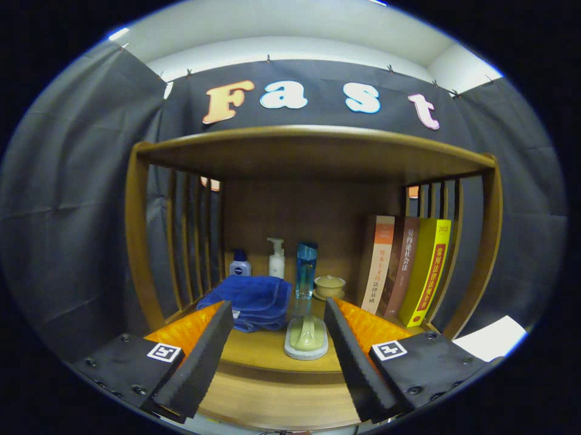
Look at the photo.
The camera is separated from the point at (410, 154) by 25.2 centimetres.
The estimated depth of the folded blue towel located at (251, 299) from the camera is 38.2 centimetres.
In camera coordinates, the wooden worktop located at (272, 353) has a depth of 27.4 centimetres.
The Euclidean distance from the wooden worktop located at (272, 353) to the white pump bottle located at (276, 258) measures 31.6 centimetres.
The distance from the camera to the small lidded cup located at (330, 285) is 49.2 centimetres.
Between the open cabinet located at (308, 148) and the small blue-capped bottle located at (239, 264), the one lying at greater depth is the small blue-capped bottle.
